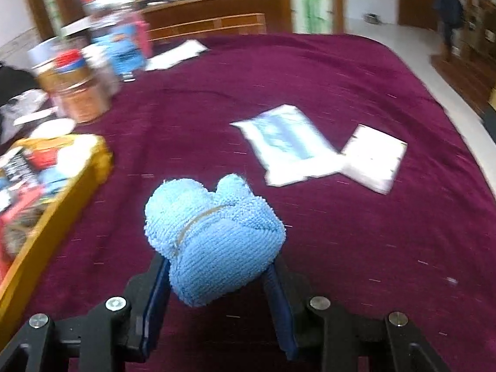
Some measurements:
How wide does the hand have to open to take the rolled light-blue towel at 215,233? 47 millimeters
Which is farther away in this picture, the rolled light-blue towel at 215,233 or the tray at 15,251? the tray
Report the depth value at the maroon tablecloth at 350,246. 211 millimeters
